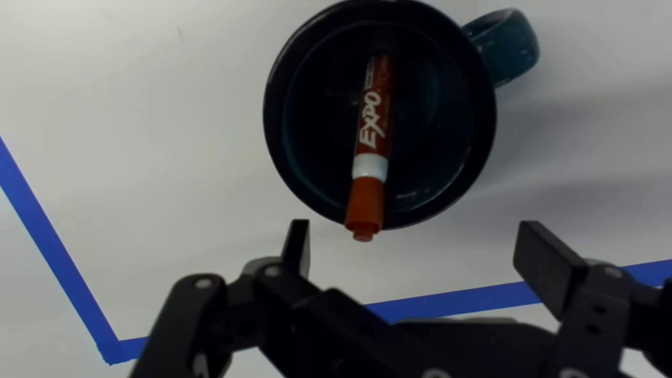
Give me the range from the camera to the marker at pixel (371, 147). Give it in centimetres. 19 cm
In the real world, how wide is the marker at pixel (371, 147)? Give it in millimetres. 17 mm
